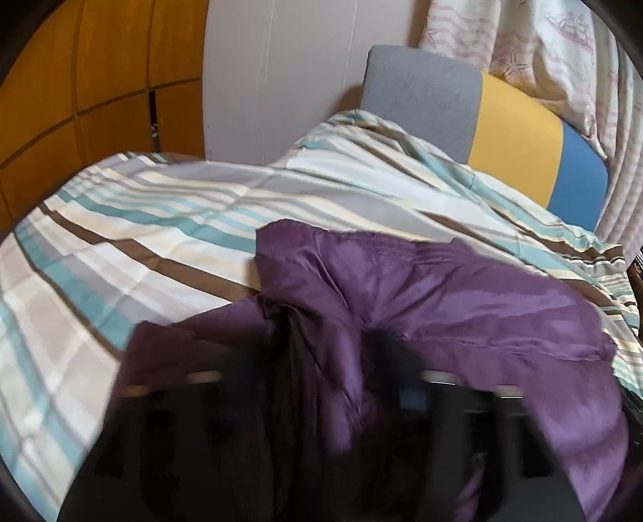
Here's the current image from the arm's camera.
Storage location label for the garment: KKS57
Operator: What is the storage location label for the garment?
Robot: The storage location label for the garment is KKS57.
Operator: For this image, determine the depth of the purple jacket located at [461, 304]. Measure in inches. Return JSON.
Robot: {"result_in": 6.2}
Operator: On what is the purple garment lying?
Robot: On the striped bedding
Operator: If you measured straight from the spot at [290, 118] to the purple jacket located at [461, 304] with a ruler, what would you get (inches)? Return JSON.
Robot: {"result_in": 47.3}
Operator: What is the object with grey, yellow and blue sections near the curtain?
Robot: A pillow or cushion
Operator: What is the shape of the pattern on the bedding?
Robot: The bedding has a pattern of long stripes.
